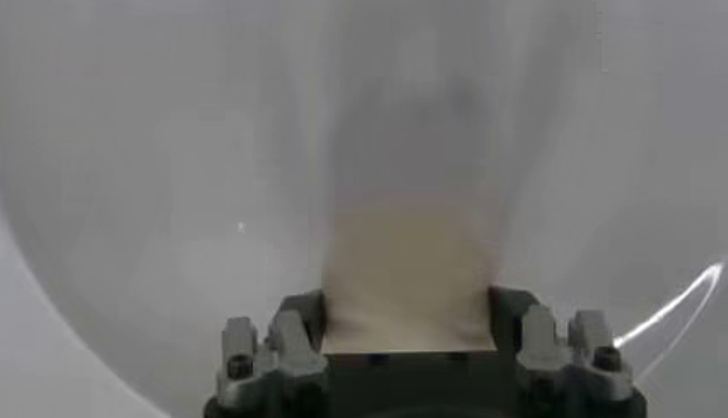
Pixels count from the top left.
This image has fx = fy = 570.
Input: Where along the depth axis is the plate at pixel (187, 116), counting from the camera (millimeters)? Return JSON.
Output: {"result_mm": 224}
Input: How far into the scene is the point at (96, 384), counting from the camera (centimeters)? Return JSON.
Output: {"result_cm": 24.0}
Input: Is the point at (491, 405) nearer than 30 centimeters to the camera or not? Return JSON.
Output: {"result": true}
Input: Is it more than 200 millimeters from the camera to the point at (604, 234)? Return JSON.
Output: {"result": true}
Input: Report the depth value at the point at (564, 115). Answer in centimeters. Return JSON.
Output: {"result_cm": 24.2}
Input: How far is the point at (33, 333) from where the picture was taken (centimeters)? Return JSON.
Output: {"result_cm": 23.5}
